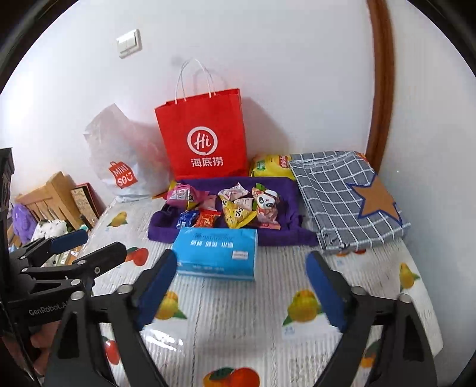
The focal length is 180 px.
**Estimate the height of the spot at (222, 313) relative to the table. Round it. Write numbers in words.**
zero centimetres

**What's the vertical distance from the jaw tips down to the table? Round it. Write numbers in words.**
twenty centimetres

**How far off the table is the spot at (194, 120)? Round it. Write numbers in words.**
twenty-two centimetres

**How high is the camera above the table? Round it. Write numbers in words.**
thirty-one centimetres

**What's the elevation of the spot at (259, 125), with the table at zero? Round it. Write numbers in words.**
fifteen centimetres

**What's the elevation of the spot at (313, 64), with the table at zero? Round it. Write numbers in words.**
thirty-six centimetres

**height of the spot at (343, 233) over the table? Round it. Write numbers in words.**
three centimetres

